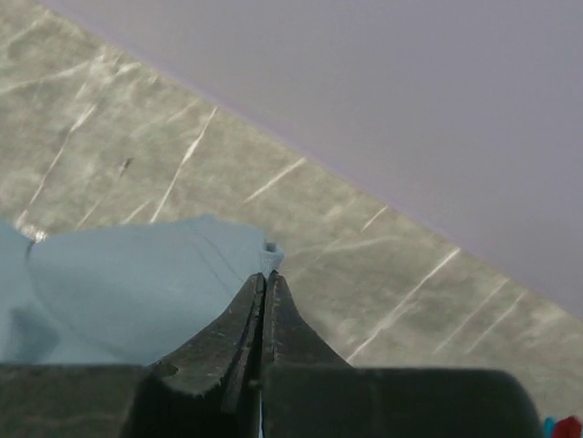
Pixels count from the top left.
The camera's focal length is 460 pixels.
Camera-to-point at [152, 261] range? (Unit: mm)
344 mm
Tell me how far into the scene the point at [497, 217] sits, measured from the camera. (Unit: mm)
331 mm
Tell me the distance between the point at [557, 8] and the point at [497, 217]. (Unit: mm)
170 mm
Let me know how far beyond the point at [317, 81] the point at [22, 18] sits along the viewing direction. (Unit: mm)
114 mm
